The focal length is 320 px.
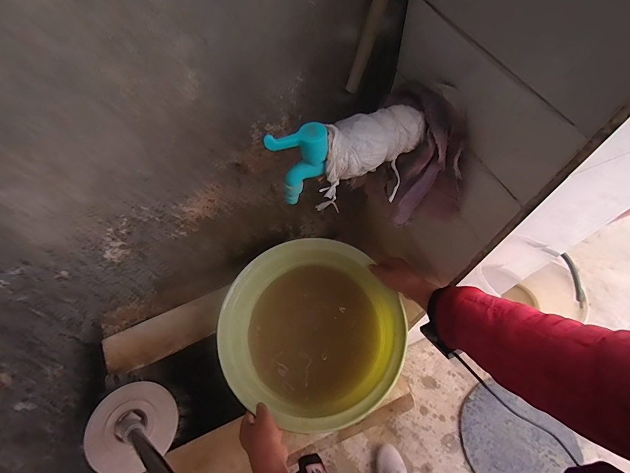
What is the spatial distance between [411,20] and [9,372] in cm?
86.7

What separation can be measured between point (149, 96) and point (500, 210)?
43.1cm

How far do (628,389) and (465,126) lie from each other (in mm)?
281

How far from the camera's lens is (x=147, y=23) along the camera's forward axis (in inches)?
12.55

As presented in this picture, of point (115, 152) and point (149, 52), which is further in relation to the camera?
point (115, 152)

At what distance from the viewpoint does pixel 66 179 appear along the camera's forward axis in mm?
429

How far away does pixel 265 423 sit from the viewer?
19.32 inches

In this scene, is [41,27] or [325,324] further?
[325,324]

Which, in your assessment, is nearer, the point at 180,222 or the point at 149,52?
the point at 149,52

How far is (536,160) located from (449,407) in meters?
1.041

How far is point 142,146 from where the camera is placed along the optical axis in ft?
1.400

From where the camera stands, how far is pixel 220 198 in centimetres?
57.2

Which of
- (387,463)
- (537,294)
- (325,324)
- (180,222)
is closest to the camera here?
(180,222)

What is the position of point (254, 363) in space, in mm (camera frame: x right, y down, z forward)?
(-122, 256, 656)

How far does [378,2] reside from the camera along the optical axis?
379 mm

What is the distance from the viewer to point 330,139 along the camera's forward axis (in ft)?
1.149

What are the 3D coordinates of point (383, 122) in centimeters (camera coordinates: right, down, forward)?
(7.5, -12.6, 35.9)

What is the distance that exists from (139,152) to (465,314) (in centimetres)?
48.6

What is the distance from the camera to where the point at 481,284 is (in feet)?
3.503

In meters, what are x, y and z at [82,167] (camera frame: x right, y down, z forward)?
(-0.299, -0.089, 0.418)

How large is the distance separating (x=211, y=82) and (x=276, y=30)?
0.097 metres

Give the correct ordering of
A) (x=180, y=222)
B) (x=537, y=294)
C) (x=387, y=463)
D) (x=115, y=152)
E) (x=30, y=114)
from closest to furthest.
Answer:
1. (x=30, y=114)
2. (x=115, y=152)
3. (x=180, y=222)
4. (x=387, y=463)
5. (x=537, y=294)

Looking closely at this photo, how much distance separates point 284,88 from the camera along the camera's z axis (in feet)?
1.429
